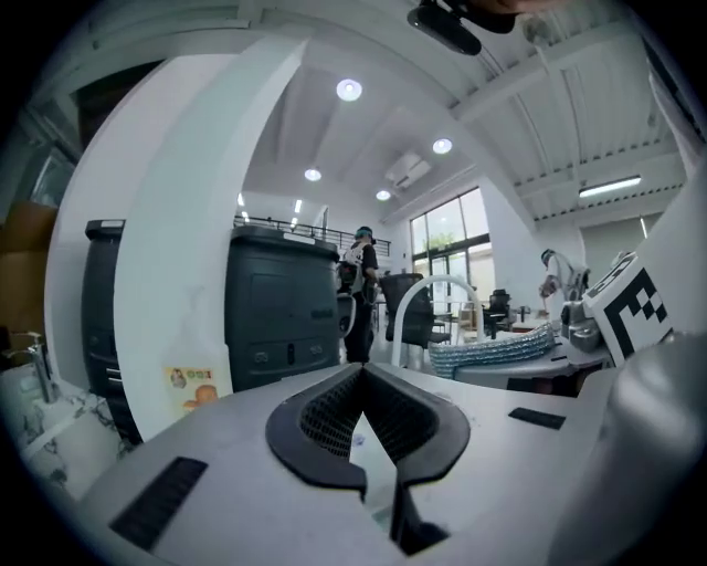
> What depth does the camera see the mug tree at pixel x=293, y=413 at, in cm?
I don't see any mug tree in this image.
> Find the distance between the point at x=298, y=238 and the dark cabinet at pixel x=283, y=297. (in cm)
Roughly 24.1 cm.
